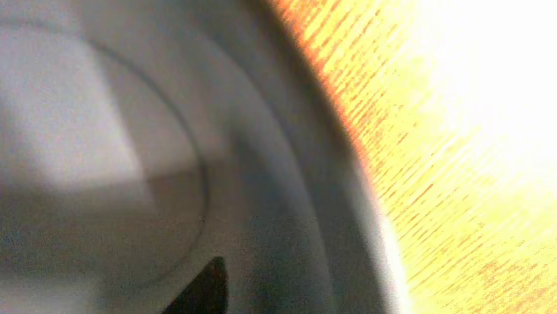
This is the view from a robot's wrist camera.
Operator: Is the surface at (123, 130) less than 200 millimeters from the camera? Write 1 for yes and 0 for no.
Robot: 1
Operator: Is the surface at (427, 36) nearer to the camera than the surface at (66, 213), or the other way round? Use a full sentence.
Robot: Of the surface at (66, 213) and the surface at (427, 36), nearest the camera position is the surface at (427, 36).
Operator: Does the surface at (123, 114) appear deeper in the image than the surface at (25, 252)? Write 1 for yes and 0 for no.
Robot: 0
